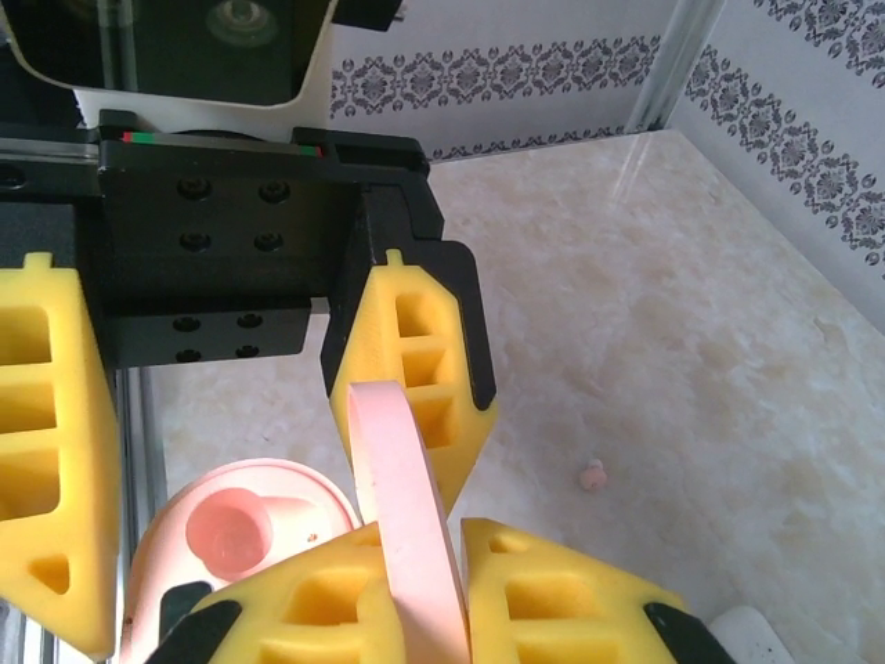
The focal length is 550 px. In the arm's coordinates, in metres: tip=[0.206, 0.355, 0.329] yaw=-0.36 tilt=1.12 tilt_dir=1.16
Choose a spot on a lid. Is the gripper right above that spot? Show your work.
Lid: at (401, 513)
Spot straight below the gripper: (446, 543)
Gap right in the image ≈ -0.009 m
Gap up in the image ≈ -0.005 m (as if seen from straight overhead; perspective puts the point's pixel above the landing spot)
Image right, in the arm's axes = (cos(yaw), sin(yaw)) = (cos(-0.36), sin(-0.36)) = (0.936, -0.352)
Image up, in the arm's axes = (-sin(yaw), cos(yaw)) = (0.352, 0.936)
Move = gap right × image right + gap up × image up = -0.009 × (0.936, -0.352) + (-0.005) × (0.352, 0.936) = (-0.010, -0.002) m
New position = tip + move = (0.206, 0.355) + (-0.010, -0.002) = (0.196, 0.353) m
Length of the move = √((-0.010)² + (-0.002)²) = 0.010 m
Lined up (within 0.02 m)? 0.010 < 0.02, so yes
